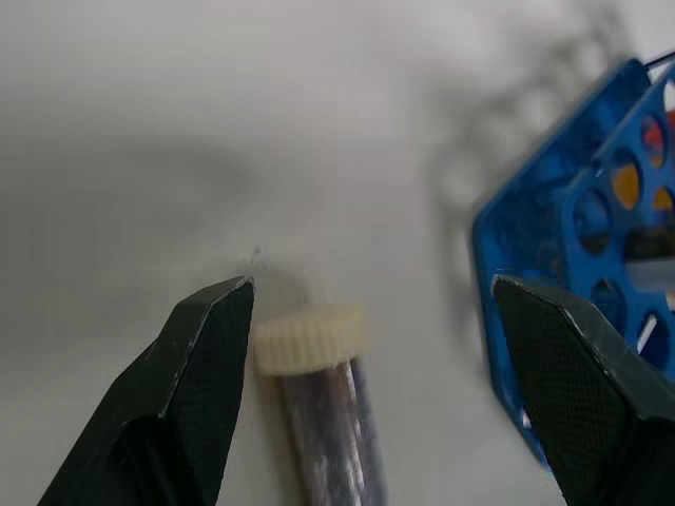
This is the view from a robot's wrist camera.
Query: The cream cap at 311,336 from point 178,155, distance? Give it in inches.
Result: Approximately 3 in
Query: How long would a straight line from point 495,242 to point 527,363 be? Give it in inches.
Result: Approximately 5 in
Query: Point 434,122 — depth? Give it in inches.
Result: Approximately 8 in
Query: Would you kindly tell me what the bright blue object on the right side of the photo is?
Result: It is a blue plastic rack or basket with holes in it.
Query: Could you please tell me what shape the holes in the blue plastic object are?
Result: The holes are round.
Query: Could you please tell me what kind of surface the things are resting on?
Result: A plain, pale grey-white surface.
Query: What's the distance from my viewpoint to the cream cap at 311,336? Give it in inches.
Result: Approximately 5 in
